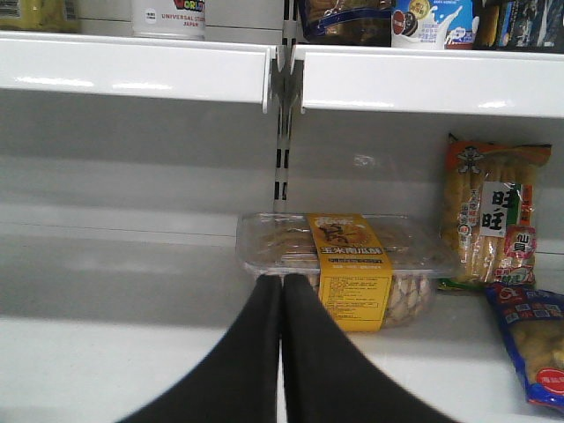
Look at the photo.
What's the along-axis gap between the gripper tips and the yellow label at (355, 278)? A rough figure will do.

27 centimetres

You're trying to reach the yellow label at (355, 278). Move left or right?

Right

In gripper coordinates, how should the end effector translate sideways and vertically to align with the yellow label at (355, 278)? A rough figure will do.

Right by 8 centimetres, down by 16 centimetres

